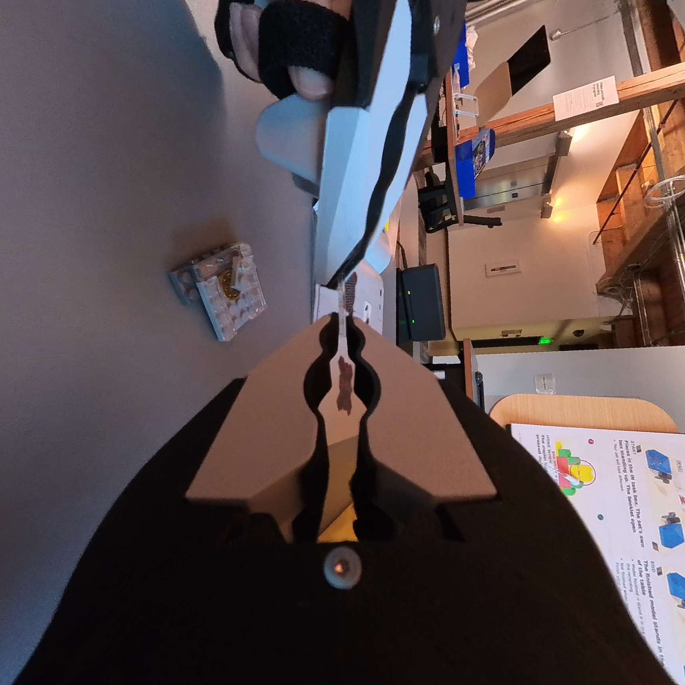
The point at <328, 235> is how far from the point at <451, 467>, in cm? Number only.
9.7

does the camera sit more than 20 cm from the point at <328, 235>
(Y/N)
N

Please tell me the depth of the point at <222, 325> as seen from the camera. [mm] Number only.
163

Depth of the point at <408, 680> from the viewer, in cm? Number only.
3.9

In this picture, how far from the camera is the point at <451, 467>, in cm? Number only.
6.9

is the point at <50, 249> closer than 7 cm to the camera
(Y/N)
N

